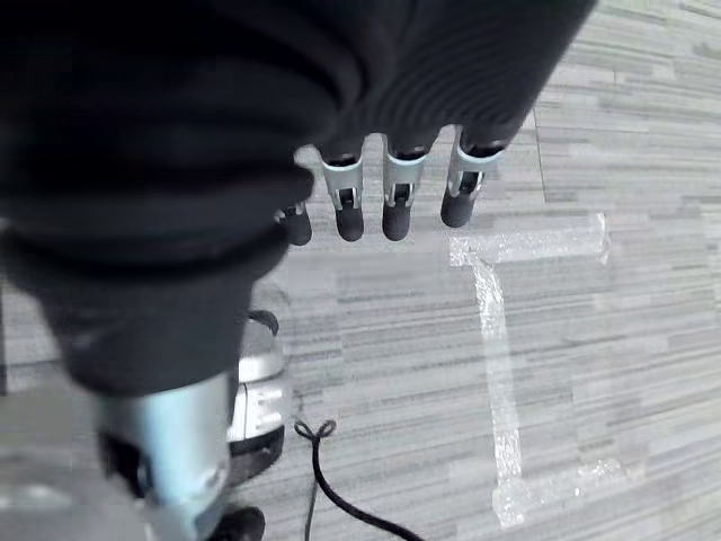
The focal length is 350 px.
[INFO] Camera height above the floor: 59.3 cm
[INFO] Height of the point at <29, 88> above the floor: 50.5 cm
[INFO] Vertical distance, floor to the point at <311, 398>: 0.0 cm
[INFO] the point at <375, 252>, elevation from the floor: 0.0 cm
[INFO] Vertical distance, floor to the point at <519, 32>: 54.2 cm
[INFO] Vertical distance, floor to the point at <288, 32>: 54.3 cm
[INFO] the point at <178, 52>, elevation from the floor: 53.6 cm
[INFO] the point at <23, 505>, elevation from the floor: 44.0 cm
